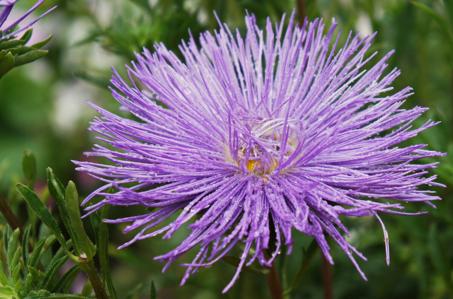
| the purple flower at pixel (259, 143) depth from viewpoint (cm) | 21 |
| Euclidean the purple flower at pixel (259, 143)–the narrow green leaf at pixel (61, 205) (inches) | 2 |
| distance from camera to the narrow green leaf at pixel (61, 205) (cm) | 19 |
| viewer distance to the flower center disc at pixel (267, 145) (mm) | 218 |
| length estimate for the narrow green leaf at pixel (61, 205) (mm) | 24 |
